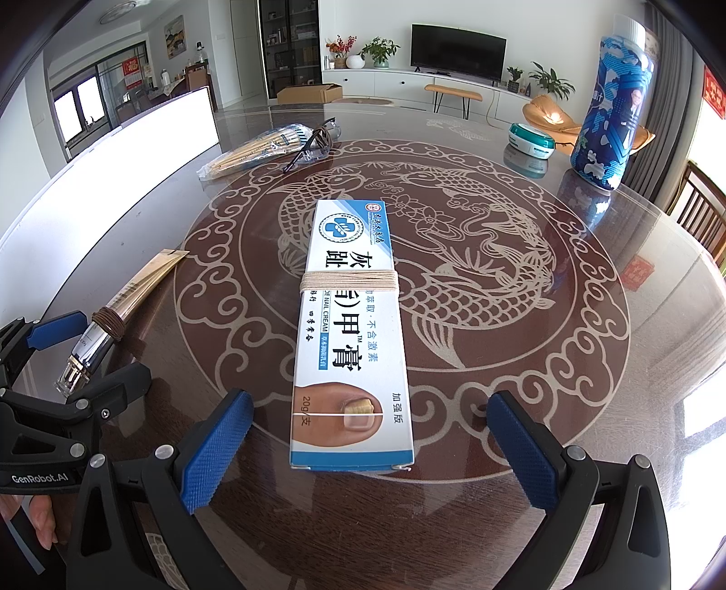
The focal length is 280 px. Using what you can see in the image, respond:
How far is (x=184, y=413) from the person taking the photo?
0.109 metres

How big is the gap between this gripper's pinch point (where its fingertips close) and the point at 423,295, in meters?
0.059

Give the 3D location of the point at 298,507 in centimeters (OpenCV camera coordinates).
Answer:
(-2.8, 7.8, 8.9)

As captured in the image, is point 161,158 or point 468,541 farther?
point 161,158

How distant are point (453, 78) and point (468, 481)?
2.879 m

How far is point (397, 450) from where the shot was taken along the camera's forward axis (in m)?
0.083

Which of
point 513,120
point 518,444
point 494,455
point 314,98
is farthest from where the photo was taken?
point 314,98

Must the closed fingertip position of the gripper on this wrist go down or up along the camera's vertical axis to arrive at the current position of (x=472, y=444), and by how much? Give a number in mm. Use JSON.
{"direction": "down", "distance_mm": 20}

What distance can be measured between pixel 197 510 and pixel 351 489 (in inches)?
2.84

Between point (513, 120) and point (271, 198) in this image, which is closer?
point (271, 198)

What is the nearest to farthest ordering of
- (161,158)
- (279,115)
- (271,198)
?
(271,198)
(161,158)
(279,115)

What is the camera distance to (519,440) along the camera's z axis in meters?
0.076

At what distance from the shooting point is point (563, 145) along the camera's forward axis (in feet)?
3.666

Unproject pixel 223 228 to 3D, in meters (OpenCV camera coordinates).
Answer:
(-0.114, -0.066, 0.192)

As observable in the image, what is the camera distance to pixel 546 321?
0.459 feet

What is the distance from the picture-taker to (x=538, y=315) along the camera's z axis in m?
0.143

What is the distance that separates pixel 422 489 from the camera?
9.4 centimetres

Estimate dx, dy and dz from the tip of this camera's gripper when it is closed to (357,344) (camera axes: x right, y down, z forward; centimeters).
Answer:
(-0.5, -2.4, -2.4)

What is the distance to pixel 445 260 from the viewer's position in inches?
6.58

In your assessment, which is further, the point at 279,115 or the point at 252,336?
the point at 279,115

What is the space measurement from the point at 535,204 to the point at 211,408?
0.298 meters

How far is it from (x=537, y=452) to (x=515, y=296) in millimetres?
108

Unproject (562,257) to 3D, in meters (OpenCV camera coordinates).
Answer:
(0.150, -0.042, 0.174)

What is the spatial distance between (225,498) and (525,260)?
221 millimetres

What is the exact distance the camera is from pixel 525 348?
0.426ft

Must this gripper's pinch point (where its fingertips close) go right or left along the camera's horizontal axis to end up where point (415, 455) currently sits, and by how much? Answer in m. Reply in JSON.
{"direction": "right", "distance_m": 0.019}

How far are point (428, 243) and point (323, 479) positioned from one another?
149 millimetres
